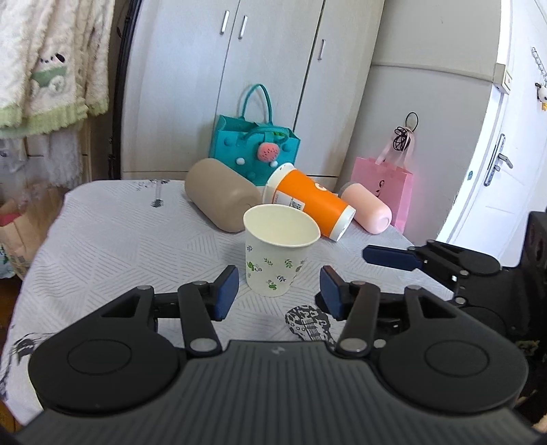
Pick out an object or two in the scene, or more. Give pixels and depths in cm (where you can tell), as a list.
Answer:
- patterned bench (112, 232): 27.8 cm
- pink bottle (367, 210): 43.8 cm
- orange cup (309, 205)
- tan bottle (221, 195): 31.9 cm

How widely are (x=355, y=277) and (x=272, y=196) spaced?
176 mm

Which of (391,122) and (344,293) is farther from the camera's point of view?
(391,122)

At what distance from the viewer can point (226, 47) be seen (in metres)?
0.778

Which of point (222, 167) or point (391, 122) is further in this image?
point (391, 122)

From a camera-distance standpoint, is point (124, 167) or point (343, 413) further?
point (124, 167)

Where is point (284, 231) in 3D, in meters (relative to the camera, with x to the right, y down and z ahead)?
(0.008, 0.021, 0.265)

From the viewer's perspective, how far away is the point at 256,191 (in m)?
0.340

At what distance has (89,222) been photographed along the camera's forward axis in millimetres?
276

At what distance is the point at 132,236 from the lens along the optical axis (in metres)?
0.284

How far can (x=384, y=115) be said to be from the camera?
3.454 ft

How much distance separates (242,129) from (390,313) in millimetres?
881

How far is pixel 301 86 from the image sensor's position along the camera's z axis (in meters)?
0.983

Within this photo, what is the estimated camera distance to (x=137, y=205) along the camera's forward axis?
34.6cm

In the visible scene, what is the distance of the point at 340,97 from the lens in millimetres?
1089

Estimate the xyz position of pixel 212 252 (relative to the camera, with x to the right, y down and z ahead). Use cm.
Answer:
(-7.8, 5.1, 30.2)

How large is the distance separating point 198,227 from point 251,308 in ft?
0.487

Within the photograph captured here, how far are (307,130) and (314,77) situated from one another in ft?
0.812
